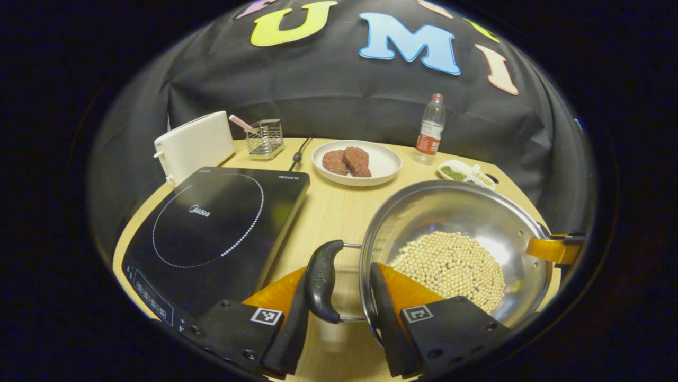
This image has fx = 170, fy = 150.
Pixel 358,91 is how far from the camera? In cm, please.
43.1 centimeters.
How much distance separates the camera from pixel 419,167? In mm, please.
417 millimeters.
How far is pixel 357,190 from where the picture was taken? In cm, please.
33.0 centimeters.
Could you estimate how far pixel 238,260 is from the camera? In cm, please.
14.1 centimeters.
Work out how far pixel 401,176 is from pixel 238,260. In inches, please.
14.4 inches.
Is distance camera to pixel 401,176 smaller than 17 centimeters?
No.
